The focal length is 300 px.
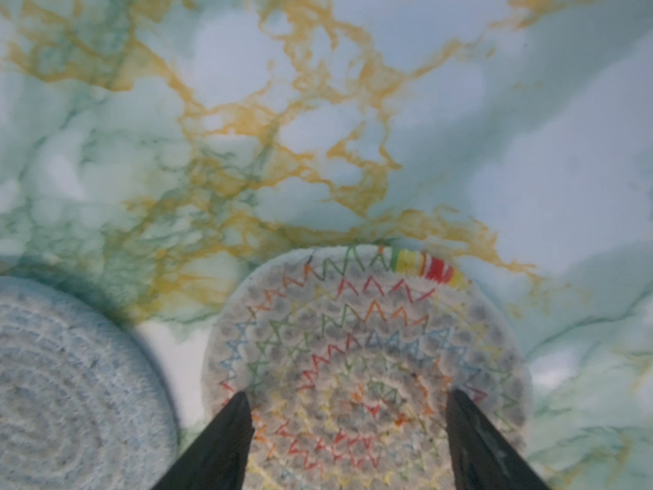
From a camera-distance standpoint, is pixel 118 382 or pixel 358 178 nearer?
pixel 358 178

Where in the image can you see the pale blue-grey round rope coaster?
(31, 393)

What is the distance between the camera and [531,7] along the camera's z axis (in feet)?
0.23

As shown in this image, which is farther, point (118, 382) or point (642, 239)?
point (118, 382)

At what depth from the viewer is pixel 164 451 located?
11.6cm

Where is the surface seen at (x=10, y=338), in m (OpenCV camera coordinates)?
(-0.110, 0.030, 0.114)

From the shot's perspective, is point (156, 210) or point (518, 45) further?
point (156, 210)

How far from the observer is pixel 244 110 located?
8.9cm

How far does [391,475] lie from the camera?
0.10 m

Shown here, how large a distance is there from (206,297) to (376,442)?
73 millimetres

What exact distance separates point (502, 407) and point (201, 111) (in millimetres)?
129

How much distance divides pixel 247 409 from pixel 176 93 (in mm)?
91

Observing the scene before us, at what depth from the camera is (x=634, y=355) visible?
0.285 ft

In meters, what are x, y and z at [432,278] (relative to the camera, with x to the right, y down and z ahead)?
(0.033, 0.009, 0.089)

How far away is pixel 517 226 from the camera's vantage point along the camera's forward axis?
3.30 inches

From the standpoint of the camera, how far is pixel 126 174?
3.92 inches

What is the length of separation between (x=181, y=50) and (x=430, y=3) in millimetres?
71

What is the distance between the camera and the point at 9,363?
11.7cm
